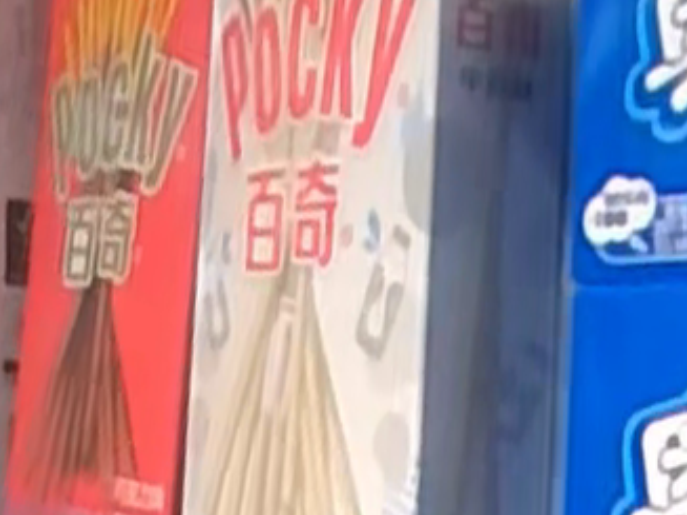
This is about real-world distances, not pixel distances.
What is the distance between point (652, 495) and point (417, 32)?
0.083 meters

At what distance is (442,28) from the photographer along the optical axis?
0.776ft

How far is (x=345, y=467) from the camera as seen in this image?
252 millimetres

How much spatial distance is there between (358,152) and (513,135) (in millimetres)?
26

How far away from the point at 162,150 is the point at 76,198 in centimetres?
4.1

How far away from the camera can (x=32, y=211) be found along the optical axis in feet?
1.269

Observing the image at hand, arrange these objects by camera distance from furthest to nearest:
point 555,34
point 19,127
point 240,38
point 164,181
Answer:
point 19,127, point 164,181, point 240,38, point 555,34

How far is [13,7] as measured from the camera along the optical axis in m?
0.394

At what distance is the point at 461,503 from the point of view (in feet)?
0.778

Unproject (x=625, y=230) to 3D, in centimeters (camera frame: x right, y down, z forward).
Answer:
(3.6, -0.3, 20.6)

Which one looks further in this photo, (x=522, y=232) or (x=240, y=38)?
(x=240, y=38)

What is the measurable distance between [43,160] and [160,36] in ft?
0.206

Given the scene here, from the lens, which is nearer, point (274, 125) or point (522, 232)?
point (522, 232)

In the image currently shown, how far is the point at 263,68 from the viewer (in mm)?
288

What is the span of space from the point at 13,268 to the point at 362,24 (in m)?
0.166

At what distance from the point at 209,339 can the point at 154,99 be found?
0.068m

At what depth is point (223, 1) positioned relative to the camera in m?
0.311

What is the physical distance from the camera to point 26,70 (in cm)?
39.3

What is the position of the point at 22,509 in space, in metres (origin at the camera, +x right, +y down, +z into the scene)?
(-0.073, 0.057, 0.368)

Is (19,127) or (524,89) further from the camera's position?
(19,127)

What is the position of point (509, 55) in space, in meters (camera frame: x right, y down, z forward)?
(0.025, -0.031, 0.244)

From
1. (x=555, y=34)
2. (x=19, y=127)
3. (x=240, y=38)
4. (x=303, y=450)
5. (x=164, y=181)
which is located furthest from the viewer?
(x=19, y=127)

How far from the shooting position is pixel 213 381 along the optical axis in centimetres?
29.8
